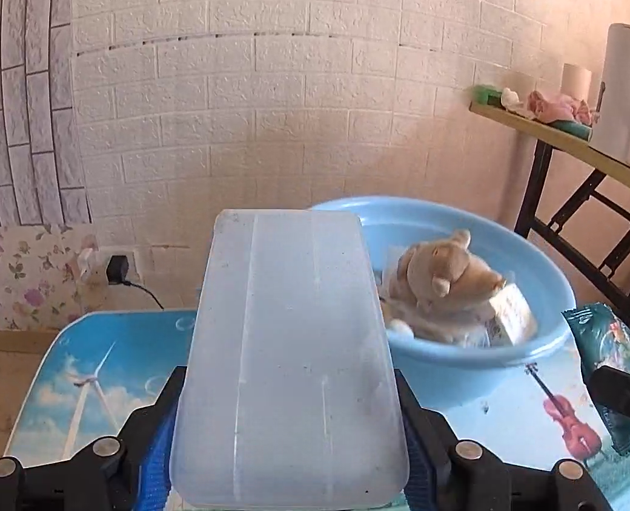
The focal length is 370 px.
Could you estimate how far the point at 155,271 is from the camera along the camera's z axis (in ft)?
2.809

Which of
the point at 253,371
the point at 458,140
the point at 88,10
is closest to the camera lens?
the point at 253,371

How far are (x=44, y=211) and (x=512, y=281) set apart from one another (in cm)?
93.8

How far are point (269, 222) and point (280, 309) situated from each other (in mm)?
43

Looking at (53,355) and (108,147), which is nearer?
(53,355)

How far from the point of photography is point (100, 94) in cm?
62.9

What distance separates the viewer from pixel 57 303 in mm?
851

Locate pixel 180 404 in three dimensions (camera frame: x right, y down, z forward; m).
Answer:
(-0.034, 0.038, 0.086)

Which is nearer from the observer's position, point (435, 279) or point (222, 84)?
point (435, 279)

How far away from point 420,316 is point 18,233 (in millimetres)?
967

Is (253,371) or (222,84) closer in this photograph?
(253,371)

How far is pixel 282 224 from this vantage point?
14.1 cm

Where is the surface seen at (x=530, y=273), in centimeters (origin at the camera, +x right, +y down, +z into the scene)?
(20.7, 1.4, 31.4)

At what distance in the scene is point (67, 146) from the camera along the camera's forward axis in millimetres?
664

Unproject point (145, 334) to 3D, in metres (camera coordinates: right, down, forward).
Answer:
(-0.159, 0.073, 0.319)

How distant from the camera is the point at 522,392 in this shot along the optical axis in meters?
0.281

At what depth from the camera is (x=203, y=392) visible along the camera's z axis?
89mm

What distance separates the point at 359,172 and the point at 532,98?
0.425m

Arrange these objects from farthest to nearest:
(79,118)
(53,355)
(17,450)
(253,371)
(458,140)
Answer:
(458,140) → (79,118) → (53,355) → (17,450) → (253,371)

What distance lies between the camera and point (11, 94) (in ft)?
1.863

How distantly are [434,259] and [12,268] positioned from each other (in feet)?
3.453

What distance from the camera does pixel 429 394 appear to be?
236 millimetres

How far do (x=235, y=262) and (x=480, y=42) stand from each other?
859 millimetres
